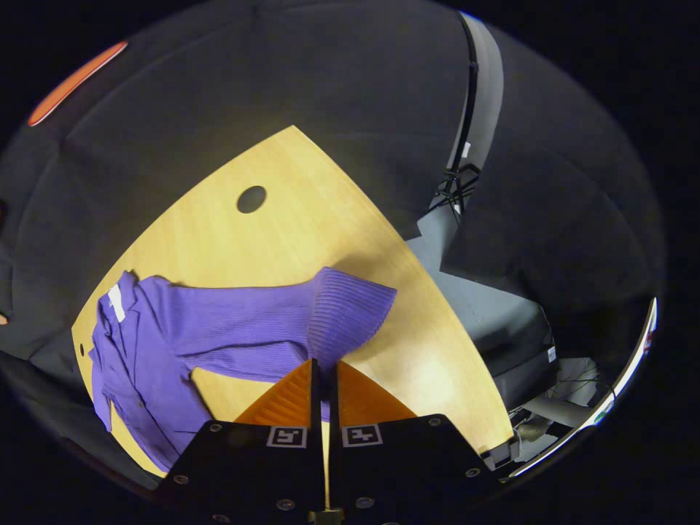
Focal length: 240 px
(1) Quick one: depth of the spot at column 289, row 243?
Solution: The camera is 30 centimeters from the spot at column 289, row 243.
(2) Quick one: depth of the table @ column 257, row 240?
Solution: The camera is 31 centimeters from the table @ column 257, row 240.
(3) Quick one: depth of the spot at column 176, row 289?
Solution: The camera is 29 centimeters from the spot at column 176, row 289.
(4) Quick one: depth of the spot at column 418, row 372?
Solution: The camera is 22 centimeters from the spot at column 418, row 372.
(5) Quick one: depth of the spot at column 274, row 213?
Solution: The camera is 32 centimeters from the spot at column 274, row 213.
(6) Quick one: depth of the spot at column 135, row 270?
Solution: The camera is 34 centimeters from the spot at column 135, row 270.
